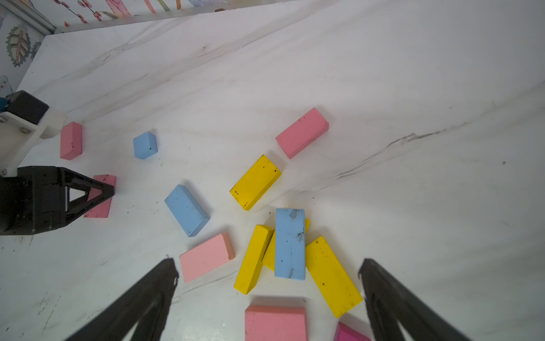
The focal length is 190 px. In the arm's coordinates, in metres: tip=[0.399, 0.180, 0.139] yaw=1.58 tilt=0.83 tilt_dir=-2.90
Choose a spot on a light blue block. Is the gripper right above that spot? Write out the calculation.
Light blue block: at (192, 217)
Where the gripper would land: (291, 254)
Offset right in the picture ≈ -0.125 m
Offset up in the picture ≈ 0.035 m
Picture right, in the arm's axes = (cos(yaw), sin(yaw)) = (cos(1.58), sin(1.58)) = (-0.009, 1.000)
Picture up, in the arm's axes = (-sin(yaw), cos(yaw)) = (-1.000, -0.009)
Move = offset right * picture right + offset up * picture up = -0.125 * (-0.009, 1.000) + 0.035 * (-1.000, -0.009) = (-0.034, -0.125) m
Target = tip + move = (0.399, 0.180) + (-0.034, -0.125) = (0.365, 0.055) m
Distance to move = sqrt((-0.034)^2 + (-0.125)^2) = 0.130 m
Lined up (within 0.02 m)? 0.130 >= 0.02, so no
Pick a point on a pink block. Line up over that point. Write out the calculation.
Pink block: at (213, 253)
Where the gripper would land: (291, 254)
Offset right in the picture ≈ -0.092 m
Offset up in the picture ≈ -0.003 m
Picture right, in the arm's axes = (cos(yaw), sin(yaw)) = (cos(1.58), sin(1.58)) = (-0.009, 1.000)
Picture up, in the arm's axes = (-sin(yaw), cos(yaw)) = (-1.000, -0.009)
Move = offset right * picture right + offset up * picture up = -0.092 * (-0.009, 1.000) + (-0.003) * (-1.000, -0.009) = (0.004, -0.092) m
Target = tip + move = (0.399, 0.180) + (0.004, -0.092) = (0.403, 0.088) m
Distance to move = sqrt(0.004^2 + (-0.092)^2) = 0.092 m
Lined up before the move (within 0.02 m)? 0.092 >= 0.02, so no
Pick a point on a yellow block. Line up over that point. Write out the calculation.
Yellow block: at (264, 173)
Where the gripper would land: (291, 254)
Offset right in the picture ≈ -0.031 m
Offset up in the picture ≈ 0.081 m
Picture right, in the arm's axes = (cos(yaw), sin(yaw)) = (cos(1.58), sin(1.58)) = (-0.009, 1.000)
Picture up, in the arm's axes = (-sin(yaw), cos(yaw)) = (-1.000, -0.009)
Move = offset right * picture right + offset up * picture up = -0.031 * (-0.009, 1.000) + 0.081 * (-1.000, -0.009) = (-0.081, -0.032) m
Target = tip + move = (0.399, 0.180) + (-0.081, -0.032) = (0.318, 0.148) m
Distance to move = sqrt((-0.081)^2 + (-0.032)^2) = 0.087 m
Lined up before the move (within 0.02 m)? 0.087 >= 0.02, so no
